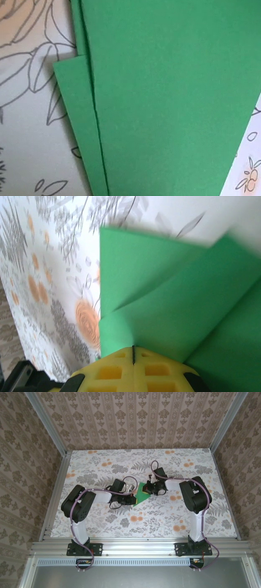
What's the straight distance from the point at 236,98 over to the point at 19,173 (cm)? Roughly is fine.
8 centimeters

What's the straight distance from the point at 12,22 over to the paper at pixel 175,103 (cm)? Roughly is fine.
5 centimeters

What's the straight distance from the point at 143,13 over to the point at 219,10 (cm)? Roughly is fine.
3 centimeters

